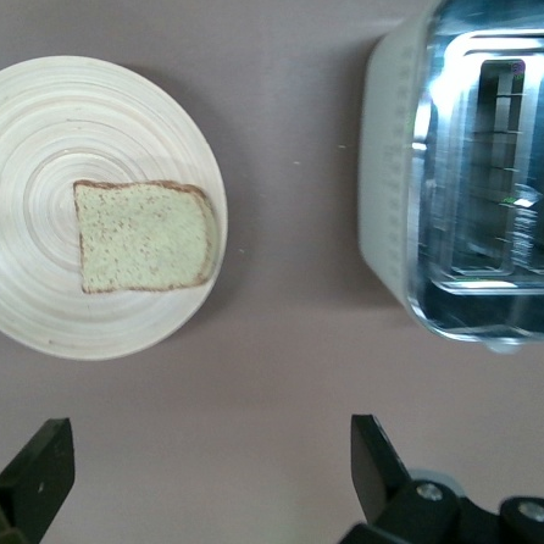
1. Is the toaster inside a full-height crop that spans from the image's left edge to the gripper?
No.
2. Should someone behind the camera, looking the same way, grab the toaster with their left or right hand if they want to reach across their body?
Left.
